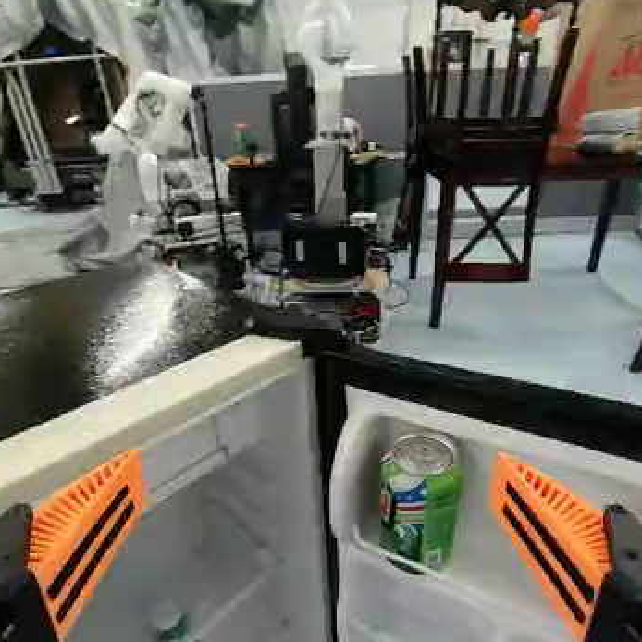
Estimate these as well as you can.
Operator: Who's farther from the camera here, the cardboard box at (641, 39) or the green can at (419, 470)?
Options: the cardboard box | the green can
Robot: the cardboard box
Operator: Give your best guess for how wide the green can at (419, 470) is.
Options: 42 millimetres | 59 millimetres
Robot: 59 millimetres
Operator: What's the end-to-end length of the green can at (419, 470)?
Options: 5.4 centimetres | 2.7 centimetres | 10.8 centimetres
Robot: 10.8 centimetres
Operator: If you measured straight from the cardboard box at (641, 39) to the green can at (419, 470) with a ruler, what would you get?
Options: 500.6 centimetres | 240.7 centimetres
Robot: 240.7 centimetres
